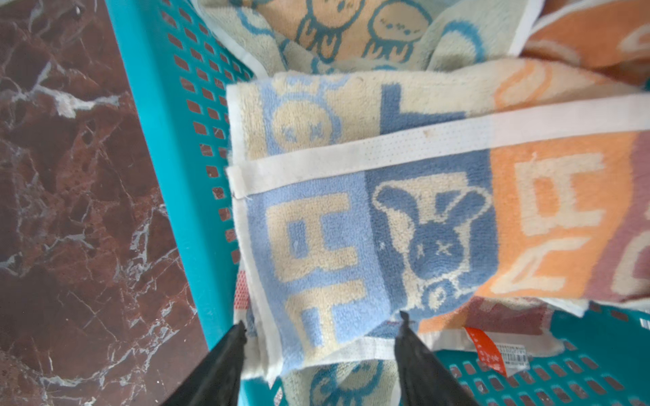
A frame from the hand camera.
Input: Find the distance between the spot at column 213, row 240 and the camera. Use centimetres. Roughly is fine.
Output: about 11 centimetres
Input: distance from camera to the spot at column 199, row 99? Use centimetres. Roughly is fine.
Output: about 12 centimetres
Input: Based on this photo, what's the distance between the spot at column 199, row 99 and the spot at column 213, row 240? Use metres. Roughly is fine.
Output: about 0.07 metres
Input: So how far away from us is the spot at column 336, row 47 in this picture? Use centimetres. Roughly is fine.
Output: about 19 centimetres
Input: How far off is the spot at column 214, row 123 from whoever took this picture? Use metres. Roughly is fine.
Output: about 0.13 metres
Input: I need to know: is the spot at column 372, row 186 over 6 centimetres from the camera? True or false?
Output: true
